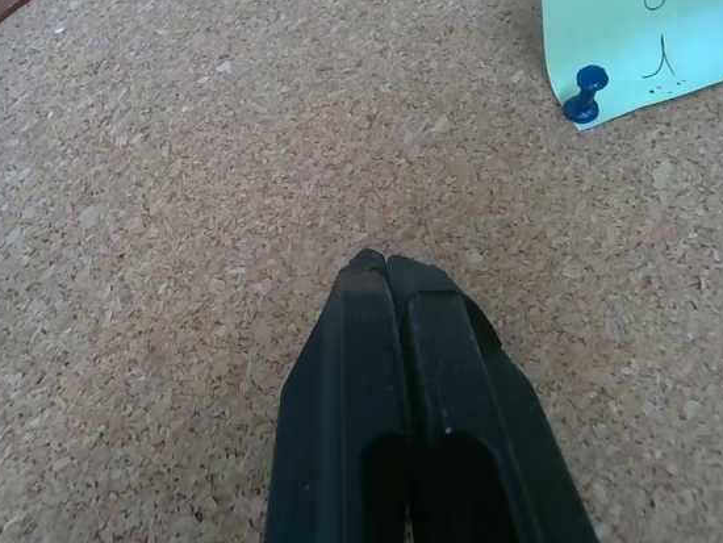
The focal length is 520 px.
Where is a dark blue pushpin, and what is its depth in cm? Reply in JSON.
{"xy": [581, 109], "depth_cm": 12.1}
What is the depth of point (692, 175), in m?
0.11
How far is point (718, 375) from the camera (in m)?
0.09
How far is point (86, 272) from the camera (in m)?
0.12
